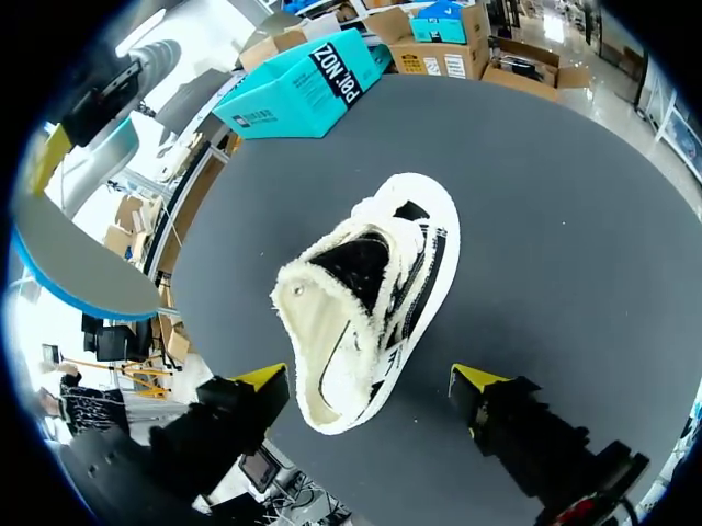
(1) Which is closest to the camera between the spot at [273, 353] and the spot at [173, 230]?
Solution: The spot at [273, 353].
(2) Tell me how far into the scene the spot at [423, 274] sits, measured from the camera. Measure in millimeters.
Solution: 178 mm.
(3) Can you tell how far the spot at [442, 362] is from the camera in millimeters?
Solution: 199 mm.
